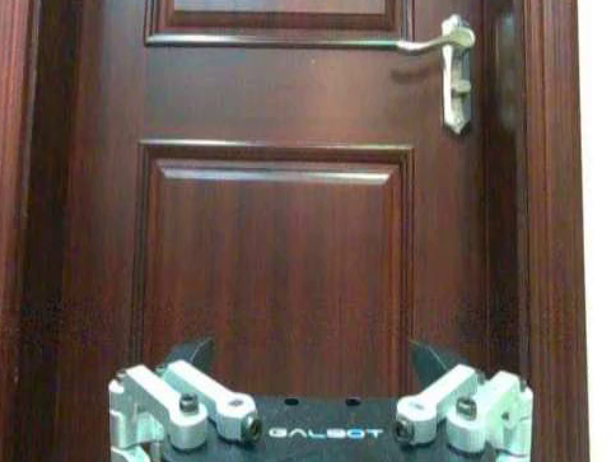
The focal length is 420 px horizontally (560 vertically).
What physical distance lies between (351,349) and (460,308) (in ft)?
0.588

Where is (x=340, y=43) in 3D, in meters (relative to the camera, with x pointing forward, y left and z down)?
(0.686, -0.055, -0.235)

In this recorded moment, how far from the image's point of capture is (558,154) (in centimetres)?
56.2

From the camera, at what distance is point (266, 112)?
0.680m

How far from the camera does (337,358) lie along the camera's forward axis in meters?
0.668

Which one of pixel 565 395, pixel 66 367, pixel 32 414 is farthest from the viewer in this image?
pixel 66 367

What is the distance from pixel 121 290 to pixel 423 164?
0.515 metres

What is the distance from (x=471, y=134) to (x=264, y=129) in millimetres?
339

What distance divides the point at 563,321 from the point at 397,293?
224 mm

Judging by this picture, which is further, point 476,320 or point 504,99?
point 476,320

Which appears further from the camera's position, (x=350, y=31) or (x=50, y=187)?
(x=350, y=31)

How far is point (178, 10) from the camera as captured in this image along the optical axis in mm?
687

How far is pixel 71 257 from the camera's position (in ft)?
2.162

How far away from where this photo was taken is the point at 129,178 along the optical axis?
0.671 meters

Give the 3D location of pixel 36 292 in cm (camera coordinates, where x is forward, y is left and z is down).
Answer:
(59.4, 40.0, 6.8)

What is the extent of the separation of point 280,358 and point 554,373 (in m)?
0.382

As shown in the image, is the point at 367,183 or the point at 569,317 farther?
the point at 367,183

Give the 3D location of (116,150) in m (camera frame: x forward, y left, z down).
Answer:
(0.673, 0.319, -0.100)

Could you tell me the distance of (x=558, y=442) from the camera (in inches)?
21.57

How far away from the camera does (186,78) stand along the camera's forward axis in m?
0.682

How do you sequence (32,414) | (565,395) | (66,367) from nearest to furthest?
(565,395) < (32,414) < (66,367)

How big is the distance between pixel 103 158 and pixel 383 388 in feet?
1.763

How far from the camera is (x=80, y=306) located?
65.9cm
